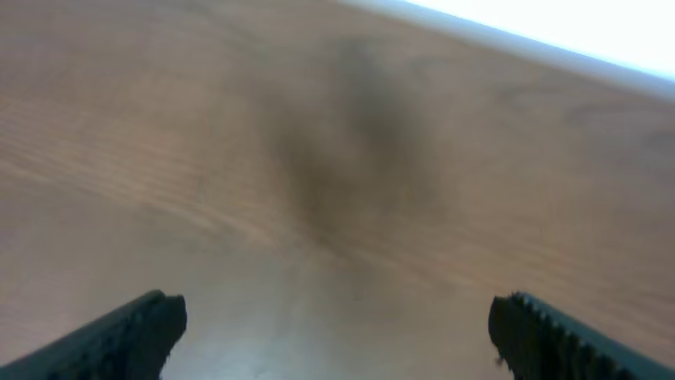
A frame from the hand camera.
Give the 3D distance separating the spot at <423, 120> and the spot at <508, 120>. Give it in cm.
roughly 10.8cm
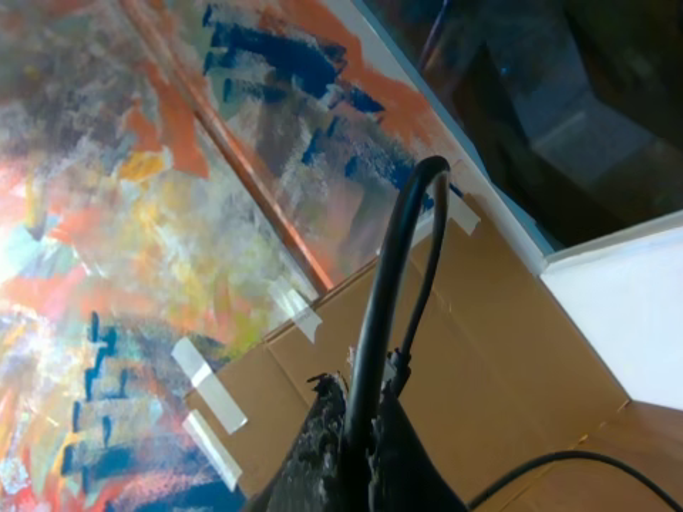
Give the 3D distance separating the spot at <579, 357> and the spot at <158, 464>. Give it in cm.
roughly 97.1cm
